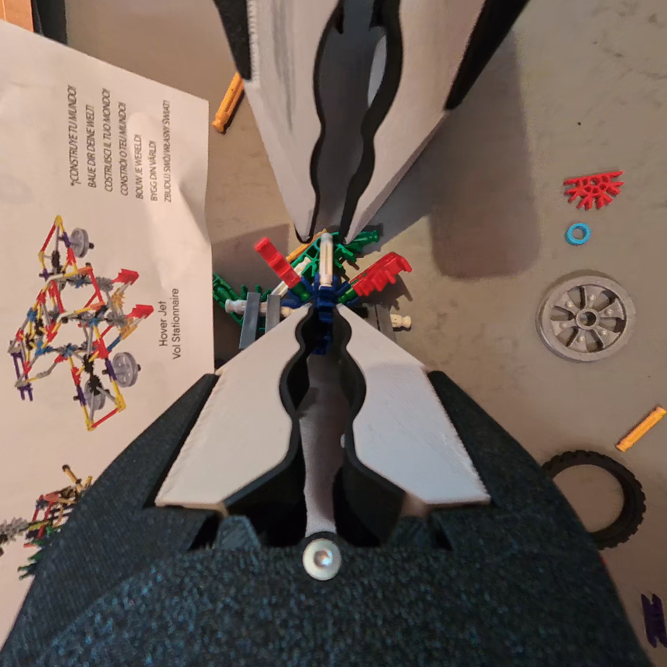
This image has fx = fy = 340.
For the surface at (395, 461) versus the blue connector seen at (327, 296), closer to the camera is the surface at (395, 461).
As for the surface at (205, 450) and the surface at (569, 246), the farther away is the surface at (569, 246).
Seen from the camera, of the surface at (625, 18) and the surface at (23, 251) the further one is the surface at (625, 18).
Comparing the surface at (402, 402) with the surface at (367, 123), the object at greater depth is the surface at (367, 123).
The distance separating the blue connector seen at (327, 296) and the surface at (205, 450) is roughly 9.1 cm.
